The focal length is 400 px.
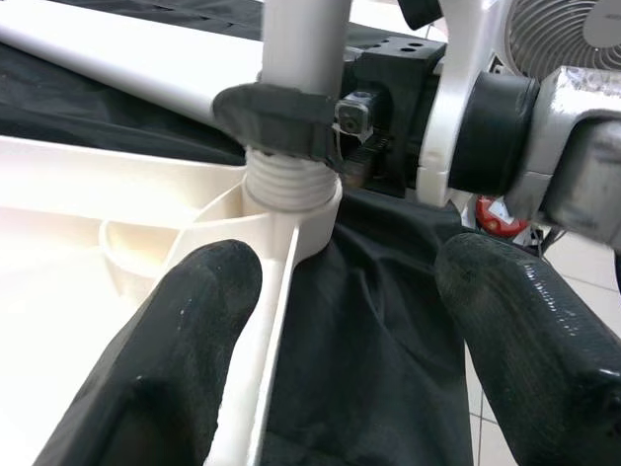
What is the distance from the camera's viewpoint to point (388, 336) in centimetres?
19.7

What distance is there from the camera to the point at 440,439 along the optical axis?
0.553 ft

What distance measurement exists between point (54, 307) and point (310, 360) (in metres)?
0.115

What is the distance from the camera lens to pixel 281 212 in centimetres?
19.6

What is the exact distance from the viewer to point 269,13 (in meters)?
0.151

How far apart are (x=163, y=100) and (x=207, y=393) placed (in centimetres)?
28.2

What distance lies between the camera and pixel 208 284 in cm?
7.4

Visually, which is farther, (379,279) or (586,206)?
(379,279)

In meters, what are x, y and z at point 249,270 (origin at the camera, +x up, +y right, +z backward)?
(-0.009, -0.015, -0.097)

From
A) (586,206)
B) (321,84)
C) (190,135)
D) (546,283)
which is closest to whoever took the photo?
(546,283)

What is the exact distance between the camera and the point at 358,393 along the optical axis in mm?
172

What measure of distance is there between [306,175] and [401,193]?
0.144 feet

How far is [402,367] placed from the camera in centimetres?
18.7

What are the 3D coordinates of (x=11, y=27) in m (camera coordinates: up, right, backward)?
(0.186, -0.270, -0.363)

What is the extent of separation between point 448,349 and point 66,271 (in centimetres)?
19.2

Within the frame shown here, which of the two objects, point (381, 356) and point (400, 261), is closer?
point (381, 356)

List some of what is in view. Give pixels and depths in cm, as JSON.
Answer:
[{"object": "corner socket", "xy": [290, 209], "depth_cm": 19.4}]

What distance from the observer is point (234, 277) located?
0.087m
